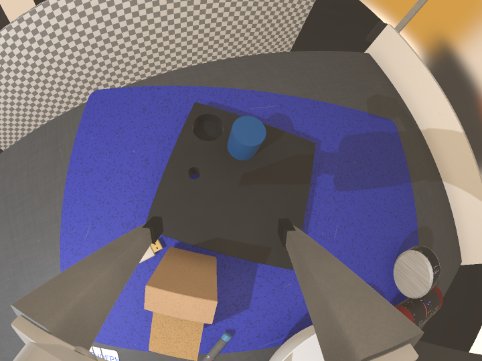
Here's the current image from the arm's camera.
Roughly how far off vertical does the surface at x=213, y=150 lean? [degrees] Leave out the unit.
90
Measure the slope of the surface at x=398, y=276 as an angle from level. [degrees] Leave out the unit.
90
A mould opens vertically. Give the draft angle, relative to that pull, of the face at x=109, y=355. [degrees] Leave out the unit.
90
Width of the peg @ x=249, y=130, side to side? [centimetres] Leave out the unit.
3.6
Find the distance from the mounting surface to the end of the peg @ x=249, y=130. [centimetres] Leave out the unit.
4.0
